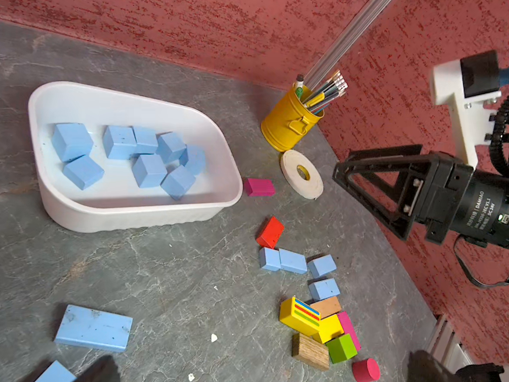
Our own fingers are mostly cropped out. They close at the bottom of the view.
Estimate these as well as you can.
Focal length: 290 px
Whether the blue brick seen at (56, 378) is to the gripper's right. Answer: no
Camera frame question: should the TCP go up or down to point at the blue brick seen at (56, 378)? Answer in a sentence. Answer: For the fingers to point right at the blue brick seen at (56, 378), the wrist-cam view says move down.
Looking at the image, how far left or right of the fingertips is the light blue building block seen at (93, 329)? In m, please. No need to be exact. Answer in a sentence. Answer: The lateral move that lines the hand up with the light blue building block seen at (93, 329) is 0.16 meters left.
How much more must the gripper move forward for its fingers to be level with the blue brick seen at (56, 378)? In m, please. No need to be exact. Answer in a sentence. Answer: The axial distance from the jaws to the blue brick seen at (56, 378) is 0.09 meters.
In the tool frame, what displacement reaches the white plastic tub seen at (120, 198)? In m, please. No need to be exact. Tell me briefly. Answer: Shift 0.18 meters left, 0.08 meters down and 0.27 meters forward.
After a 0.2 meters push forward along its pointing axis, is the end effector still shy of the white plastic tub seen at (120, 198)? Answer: yes
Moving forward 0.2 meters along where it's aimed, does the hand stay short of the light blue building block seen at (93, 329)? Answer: no
